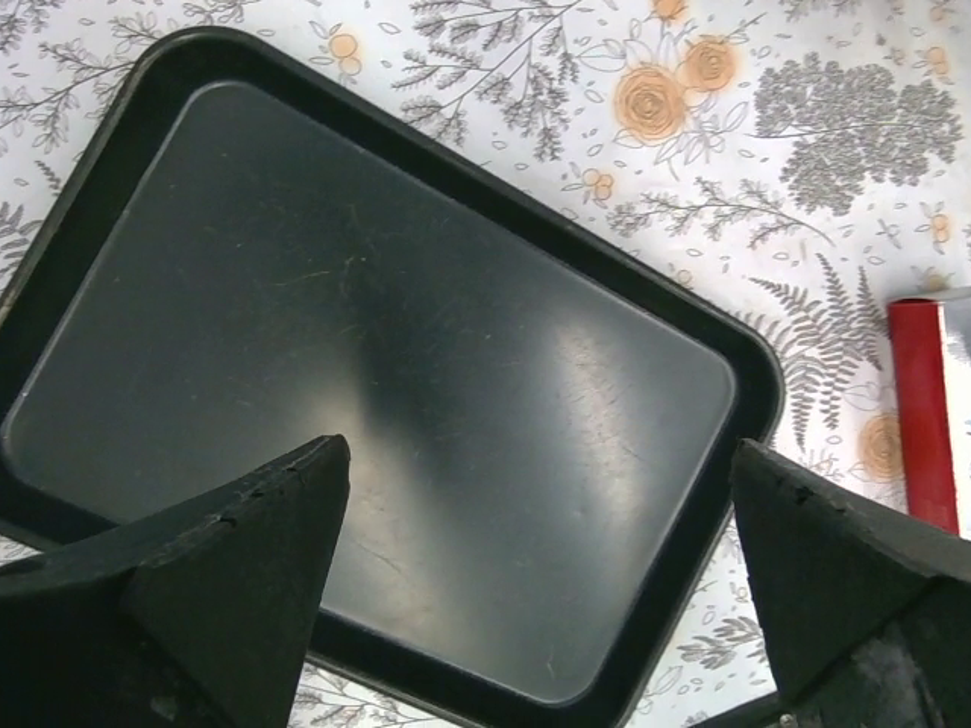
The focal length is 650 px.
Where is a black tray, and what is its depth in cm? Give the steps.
Location: (289, 284)
Endpoints: (39, 235), (684, 602)
Size in pixels = √((684 - 39)² + (602 - 235)²) = 742 px
True size ≈ 34.6 cm
Distance from the camera = focal length × true size / size in pixels = 650 × 34.6 / 742 = 30.3 cm
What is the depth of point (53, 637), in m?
0.061
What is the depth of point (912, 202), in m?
0.376
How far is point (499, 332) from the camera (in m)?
0.334
